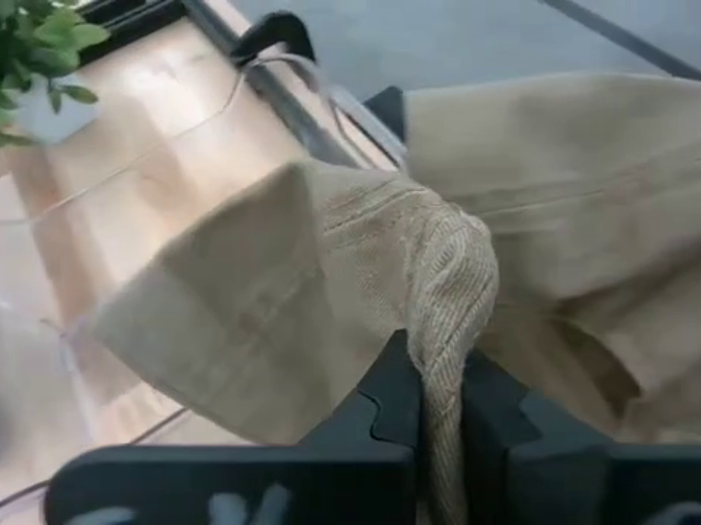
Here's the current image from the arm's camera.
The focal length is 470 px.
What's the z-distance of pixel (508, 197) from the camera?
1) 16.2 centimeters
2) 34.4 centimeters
1
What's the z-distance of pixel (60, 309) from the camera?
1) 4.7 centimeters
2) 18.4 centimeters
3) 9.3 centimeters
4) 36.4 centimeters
4
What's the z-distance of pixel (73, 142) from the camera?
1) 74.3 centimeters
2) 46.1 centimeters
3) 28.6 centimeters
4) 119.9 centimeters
2
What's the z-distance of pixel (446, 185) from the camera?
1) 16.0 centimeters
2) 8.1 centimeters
1
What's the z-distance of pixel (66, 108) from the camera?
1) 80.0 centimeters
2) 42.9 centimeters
2
